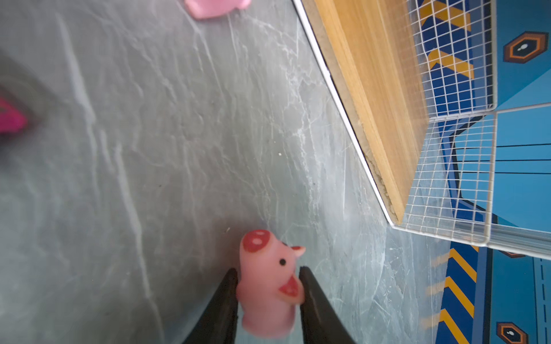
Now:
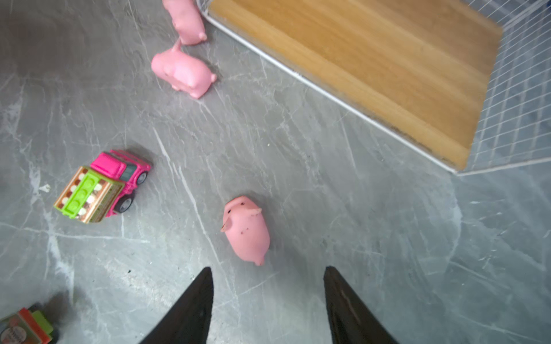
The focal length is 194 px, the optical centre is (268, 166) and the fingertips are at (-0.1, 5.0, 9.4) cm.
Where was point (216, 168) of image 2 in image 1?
[199, 169]
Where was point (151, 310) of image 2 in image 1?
out of view
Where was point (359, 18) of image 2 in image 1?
[384, 51]
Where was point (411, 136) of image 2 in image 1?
[385, 188]
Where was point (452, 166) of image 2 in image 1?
[393, 220]
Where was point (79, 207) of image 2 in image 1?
out of view
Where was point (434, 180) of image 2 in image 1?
[380, 228]
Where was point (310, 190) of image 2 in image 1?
[306, 227]
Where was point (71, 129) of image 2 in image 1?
out of view
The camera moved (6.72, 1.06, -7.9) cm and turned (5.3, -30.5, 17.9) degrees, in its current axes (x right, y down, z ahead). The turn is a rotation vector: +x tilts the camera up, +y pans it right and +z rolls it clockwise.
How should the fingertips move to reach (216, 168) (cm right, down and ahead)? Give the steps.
Match in image 1: (199, 169)
Lens distortion: small
With the camera's turn undone = (199, 169) rotated by (-5.3, 30.5, -17.9) degrees = (311, 191)
Disparity in x = 311 − 216 = 95 px
Pixels from centre = 311 − 268 = 43 px
Depth = (focal length × move right − pixels from centre × move ahead) / disparity = (194 × 6.72 − 43 × (-7.9)) / 95 = (1303.68 − (-339.7)) / 95 = 1643.38 / 95 = 17.3 cm
Right of the camera = (x − centre x) × depth / focal length = (216 − 268) × 17.3 / 194 = -4.6 cm
Down from the camera = (y − centre y) × depth / focal length = (168 − 166) × 17.3 / 194 = 0.2 cm
Offset = (right, down, depth) − fingertips = (-4.6, 0.2, 17.3) − (-0.1, 5.0, 9.4) = (-4.5, -4.8, 7.9) cm
Between the fingers? no
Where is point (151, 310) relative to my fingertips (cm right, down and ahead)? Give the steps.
Match in image 1: out of view, so can't triangulate
Depth ≈ 14.8 cm
Right of the camera ≈ -8.9 cm
Down from the camera ≈ 10.4 cm
Offset = (right, down, depth) − fingertips = (-8.9, 10.4, 14.8) − (-0.1, 5.0, 9.4) = (-8.8, 5.4, 5.4) cm
Between the fingers? no
